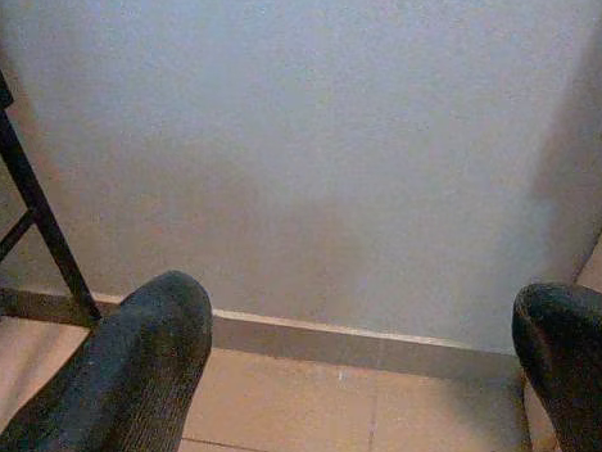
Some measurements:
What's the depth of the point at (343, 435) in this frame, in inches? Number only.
31.9
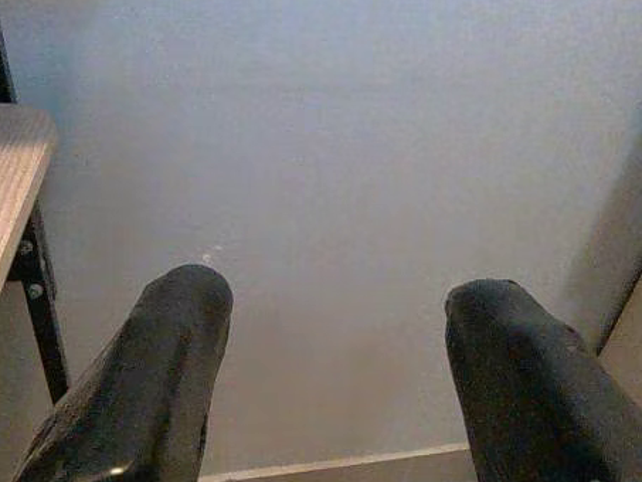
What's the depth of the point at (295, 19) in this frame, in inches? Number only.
19.7
